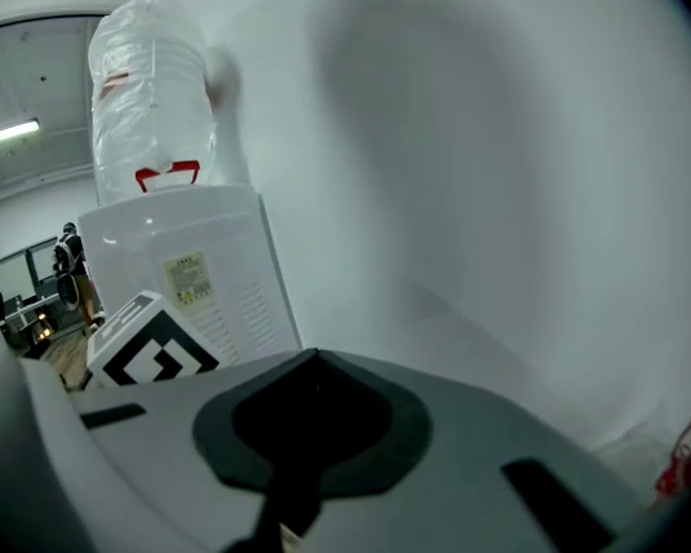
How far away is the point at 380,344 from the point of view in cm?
29.1

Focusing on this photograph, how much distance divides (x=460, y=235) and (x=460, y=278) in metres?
0.046

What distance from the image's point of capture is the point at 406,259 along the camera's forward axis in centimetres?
22.2

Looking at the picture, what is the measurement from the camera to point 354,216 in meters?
0.233

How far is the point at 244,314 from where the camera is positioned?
29.0 cm

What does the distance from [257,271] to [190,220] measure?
13.1cm

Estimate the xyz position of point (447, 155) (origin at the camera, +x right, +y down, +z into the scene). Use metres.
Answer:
(0.101, -0.114, 0.157)

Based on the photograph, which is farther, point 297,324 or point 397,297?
point 297,324

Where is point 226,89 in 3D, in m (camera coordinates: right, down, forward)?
(-0.234, -0.371, 0.246)

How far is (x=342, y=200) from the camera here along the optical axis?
0.762 feet

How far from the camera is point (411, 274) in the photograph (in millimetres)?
225

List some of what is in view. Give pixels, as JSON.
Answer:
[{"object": "clear bottle", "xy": [153, 97]}]

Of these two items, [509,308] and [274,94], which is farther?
[274,94]

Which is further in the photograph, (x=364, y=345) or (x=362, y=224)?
(x=364, y=345)

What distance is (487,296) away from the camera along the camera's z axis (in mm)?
189

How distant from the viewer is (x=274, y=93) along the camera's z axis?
0.694 ft

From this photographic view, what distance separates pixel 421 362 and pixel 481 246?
7.01 inches

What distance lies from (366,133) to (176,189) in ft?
0.822
